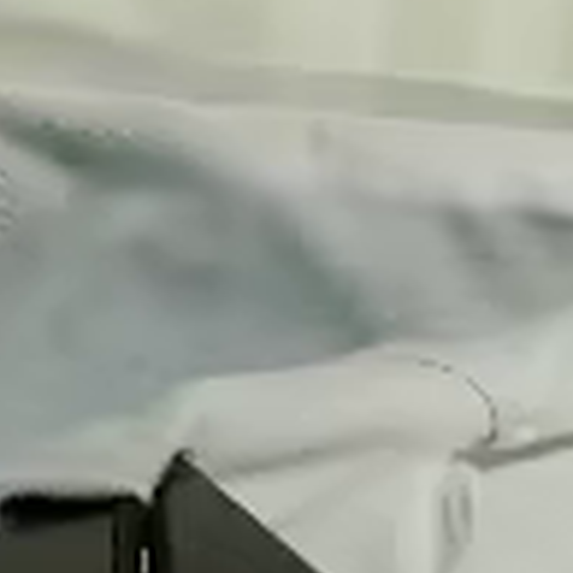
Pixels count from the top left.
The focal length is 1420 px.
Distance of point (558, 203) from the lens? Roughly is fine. 40 centimeters
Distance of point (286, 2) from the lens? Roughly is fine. 30 centimeters
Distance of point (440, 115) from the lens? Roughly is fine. 35 centimeters
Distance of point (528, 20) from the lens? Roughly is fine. 37 centimeters
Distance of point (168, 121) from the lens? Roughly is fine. 28 centimeters
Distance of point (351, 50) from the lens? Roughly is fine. 32 centimeters
